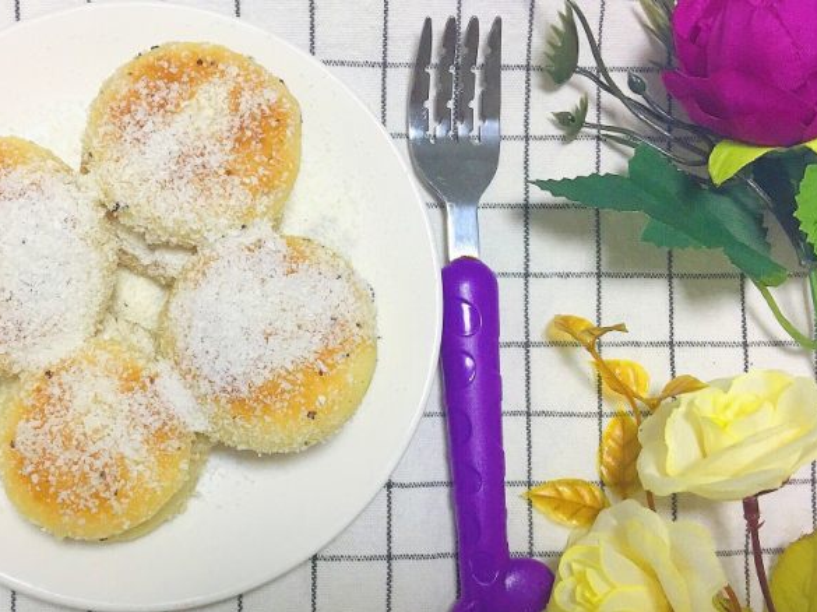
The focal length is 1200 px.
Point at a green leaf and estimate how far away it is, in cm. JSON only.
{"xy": [679, 210], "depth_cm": 33.7}
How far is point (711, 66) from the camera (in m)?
0.325
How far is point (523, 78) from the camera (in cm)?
36.3
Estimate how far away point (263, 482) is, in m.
0.325
